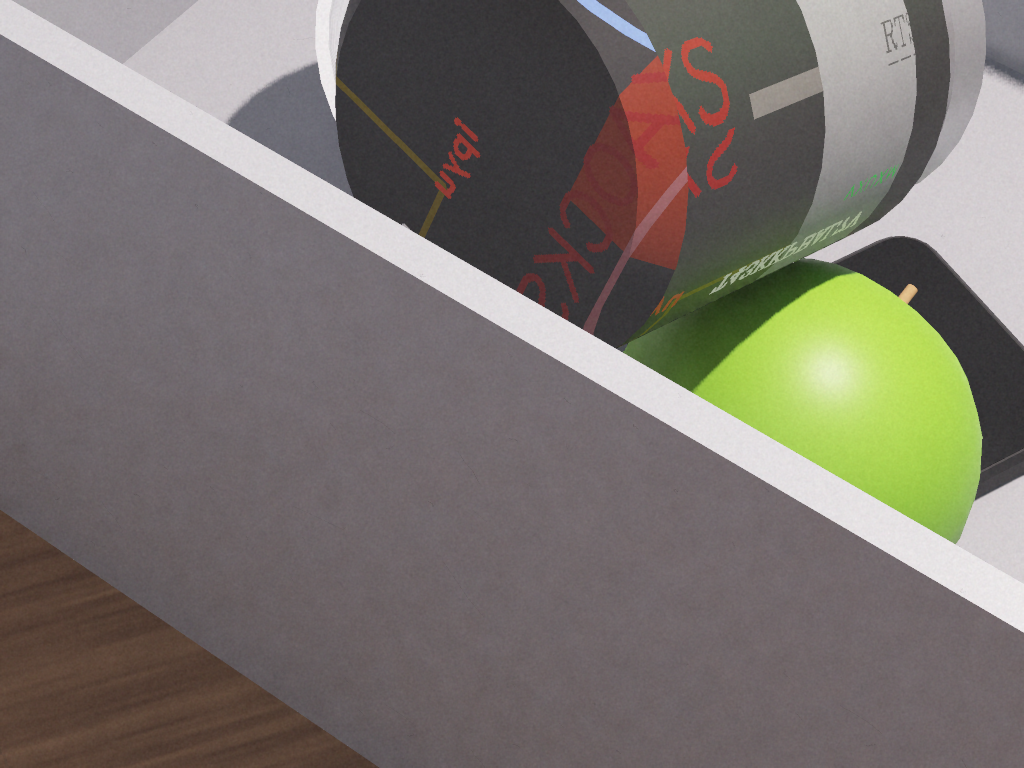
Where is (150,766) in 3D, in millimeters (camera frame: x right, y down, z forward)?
(-75, 80, 541)

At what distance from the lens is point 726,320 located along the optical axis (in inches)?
19.80

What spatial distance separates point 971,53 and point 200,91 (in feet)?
0.751

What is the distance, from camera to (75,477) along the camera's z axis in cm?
54.1

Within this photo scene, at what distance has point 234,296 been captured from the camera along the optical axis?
0.442 m

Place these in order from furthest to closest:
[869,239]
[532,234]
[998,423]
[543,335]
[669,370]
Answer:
[869,239] → [998,423] → [669,370] → [532,234] → [543,335]

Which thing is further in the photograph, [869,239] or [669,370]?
[869,239]

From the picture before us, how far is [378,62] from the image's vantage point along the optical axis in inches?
18.43

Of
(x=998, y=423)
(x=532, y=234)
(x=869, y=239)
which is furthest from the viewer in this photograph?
(x=869, y=239)

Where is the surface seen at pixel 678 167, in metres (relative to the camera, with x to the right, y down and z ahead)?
(0.028, -0.036, 0.435)

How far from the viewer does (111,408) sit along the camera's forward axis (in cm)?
50.6

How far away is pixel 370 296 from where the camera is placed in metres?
0.413

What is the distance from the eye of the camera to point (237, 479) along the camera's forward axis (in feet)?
1.609

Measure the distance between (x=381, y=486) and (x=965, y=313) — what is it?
0.646 feet

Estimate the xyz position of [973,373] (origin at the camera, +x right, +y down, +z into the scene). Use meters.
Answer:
(0.105, -0.002, 0.589)

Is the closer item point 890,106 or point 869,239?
point 890,106

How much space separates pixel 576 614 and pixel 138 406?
0.349ft

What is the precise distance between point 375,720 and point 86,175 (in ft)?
0.452

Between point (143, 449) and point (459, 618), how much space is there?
0.262 feet

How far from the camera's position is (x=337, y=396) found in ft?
1.451

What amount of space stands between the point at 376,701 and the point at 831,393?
11.0 centimetres

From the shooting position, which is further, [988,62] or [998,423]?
[988,62]

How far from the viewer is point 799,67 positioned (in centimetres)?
45.6
